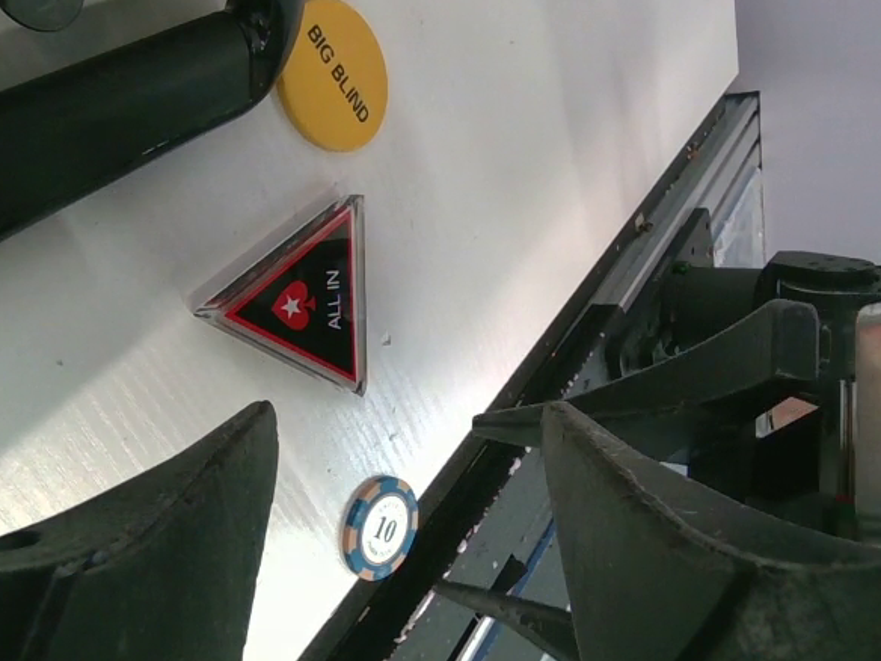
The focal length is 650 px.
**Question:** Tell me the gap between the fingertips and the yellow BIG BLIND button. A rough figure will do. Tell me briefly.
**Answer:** 5 in in a straight line.

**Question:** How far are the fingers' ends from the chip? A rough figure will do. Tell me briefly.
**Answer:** About 5 in.

